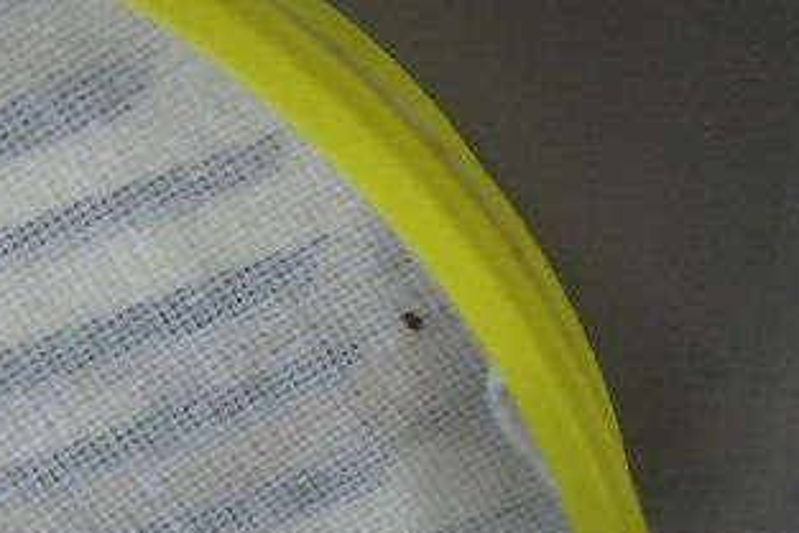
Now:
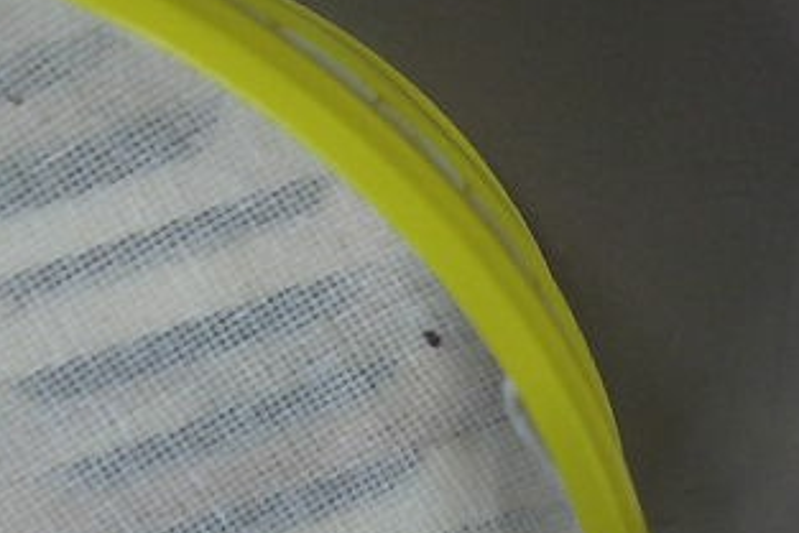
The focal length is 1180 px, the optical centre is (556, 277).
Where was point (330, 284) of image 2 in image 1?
[296, 262]
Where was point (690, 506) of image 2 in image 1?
[679, 498]
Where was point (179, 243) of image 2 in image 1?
[123, 219]
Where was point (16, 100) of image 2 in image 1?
out of view
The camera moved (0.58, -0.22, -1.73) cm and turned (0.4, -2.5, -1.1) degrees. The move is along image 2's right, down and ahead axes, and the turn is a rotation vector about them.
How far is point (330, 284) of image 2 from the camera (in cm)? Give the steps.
In image 1: (296, 262)
Lens distortion: small
Without the rotation = (296, 262) rotated by (-0.4, 2.5, 1.1) degrees = (350, 266)
Parallax in x = 350 - 330 = 20 px
Pixels from centre = 350 - 556 = -206 px
Depth = (focal length × move right - pixels from centre × move ahead) / parallax = (1180 × 0.58 - (-206) × (-1.73)) / 20 = (684.4 - 356.38) / 20 = 328.02 / 20 = 16.4 cm
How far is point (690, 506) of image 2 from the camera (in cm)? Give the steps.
In image 1: (679, 498)
Lens distortion: small
Without the rotation = (679, 498) rotated by (-0.4, 2.5, 1.1) degrees = (727, 511)
Parallax in x = 727 - 690 = 37 px
Pixels from centre = 727 - 556 = 171 px
Depth = (focal length × move right - pixels from centre × move ahead) / parallax = (1180 × 0.58 - 171 × (-1.73)) / 37 = (684.4 - (-295.83)) / 37 = 980.23 / 37 = 26.5 cm
